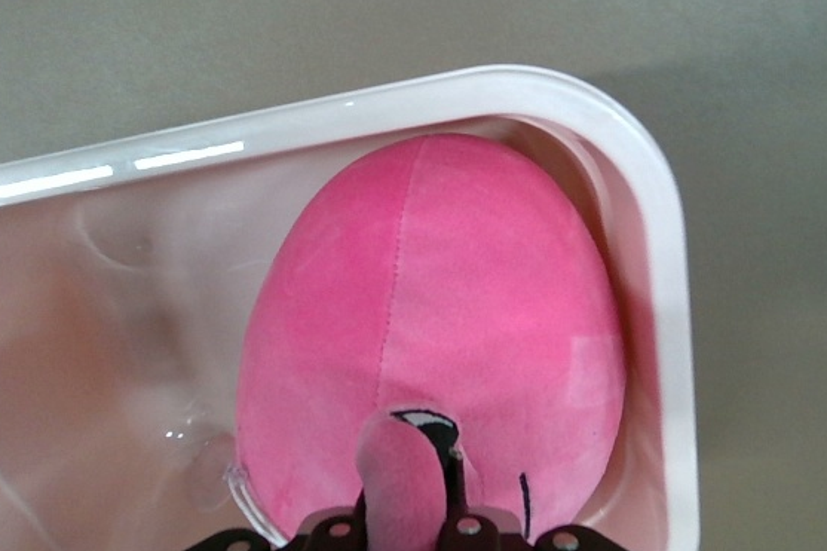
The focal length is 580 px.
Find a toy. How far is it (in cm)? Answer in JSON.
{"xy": [438, 300], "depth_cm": 17.6}
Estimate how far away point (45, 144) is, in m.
0.317
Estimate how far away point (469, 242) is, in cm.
18.7
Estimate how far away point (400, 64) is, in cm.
29.8
